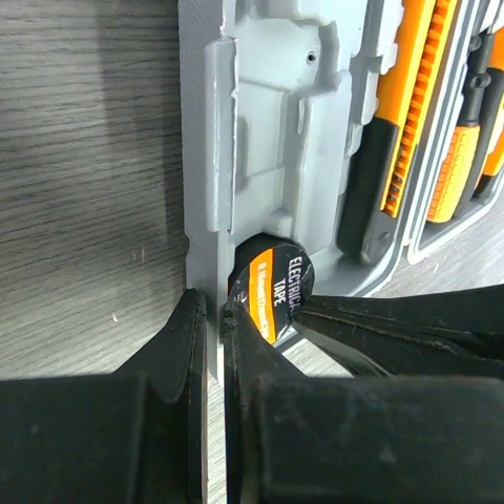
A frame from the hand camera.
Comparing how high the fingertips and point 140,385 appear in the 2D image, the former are higher.
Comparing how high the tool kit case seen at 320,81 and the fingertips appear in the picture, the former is higher.
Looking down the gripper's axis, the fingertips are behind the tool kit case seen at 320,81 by 5.3 centimetres.
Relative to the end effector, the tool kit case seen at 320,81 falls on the right.
